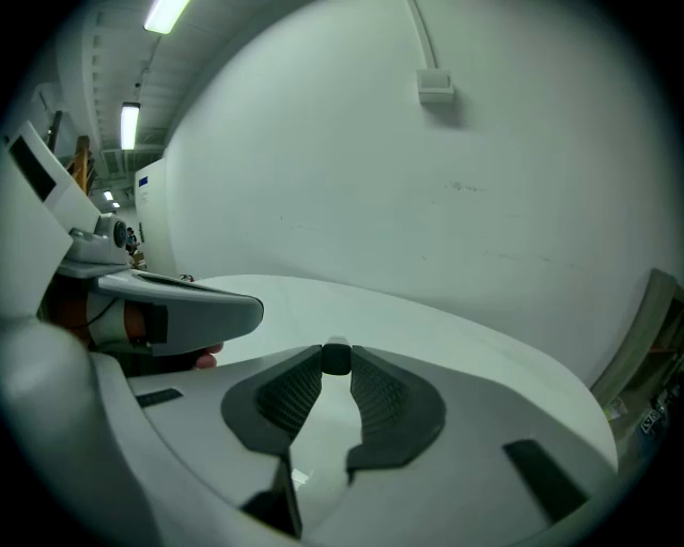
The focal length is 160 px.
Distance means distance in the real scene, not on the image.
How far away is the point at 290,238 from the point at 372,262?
0.327 m

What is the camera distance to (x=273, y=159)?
1.745ft

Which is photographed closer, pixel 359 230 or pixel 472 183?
pixel 472 183

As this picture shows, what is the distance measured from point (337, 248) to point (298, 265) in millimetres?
187

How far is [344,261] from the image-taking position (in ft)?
1.698

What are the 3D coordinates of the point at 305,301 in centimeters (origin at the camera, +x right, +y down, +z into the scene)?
(-9.8, 8.9, 43.8)

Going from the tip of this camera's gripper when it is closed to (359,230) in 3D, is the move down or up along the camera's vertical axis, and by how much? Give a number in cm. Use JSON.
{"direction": "up", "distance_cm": 17.0}

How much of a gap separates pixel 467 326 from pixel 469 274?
0.135 meters

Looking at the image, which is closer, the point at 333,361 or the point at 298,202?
the point at 333,361

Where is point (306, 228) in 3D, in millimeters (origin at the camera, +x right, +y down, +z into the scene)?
(-121, -147, 550)

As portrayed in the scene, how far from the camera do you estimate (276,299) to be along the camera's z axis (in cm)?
44.3

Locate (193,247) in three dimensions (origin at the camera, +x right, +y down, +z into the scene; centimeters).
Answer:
(-134.2, -20.6, 117.3)

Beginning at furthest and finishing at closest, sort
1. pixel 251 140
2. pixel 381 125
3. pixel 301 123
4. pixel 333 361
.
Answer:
pixel 251 140, pixel 301 123, pixel 381 125, pixel 333 361

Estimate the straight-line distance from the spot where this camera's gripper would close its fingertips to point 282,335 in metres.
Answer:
0.245

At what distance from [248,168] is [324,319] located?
73.0 cm

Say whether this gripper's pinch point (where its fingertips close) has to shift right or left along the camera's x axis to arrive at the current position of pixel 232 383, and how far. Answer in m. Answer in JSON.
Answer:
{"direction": "left", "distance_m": 0.036}

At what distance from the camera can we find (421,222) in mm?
383

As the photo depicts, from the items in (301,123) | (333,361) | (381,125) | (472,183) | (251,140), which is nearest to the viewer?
(333,361)

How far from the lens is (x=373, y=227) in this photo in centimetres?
44.5

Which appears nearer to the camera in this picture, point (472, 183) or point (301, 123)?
point (472, 183)

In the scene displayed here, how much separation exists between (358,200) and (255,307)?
0.418 meters

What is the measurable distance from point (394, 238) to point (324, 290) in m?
0.262

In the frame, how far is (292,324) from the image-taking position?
34.6 centimetres

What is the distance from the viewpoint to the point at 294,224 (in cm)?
56.9

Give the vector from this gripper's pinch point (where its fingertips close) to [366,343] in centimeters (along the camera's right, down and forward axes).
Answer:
(5.6, 9.0, 18.8)

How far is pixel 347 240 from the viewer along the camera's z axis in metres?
0.493

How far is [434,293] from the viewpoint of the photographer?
0.414 metres
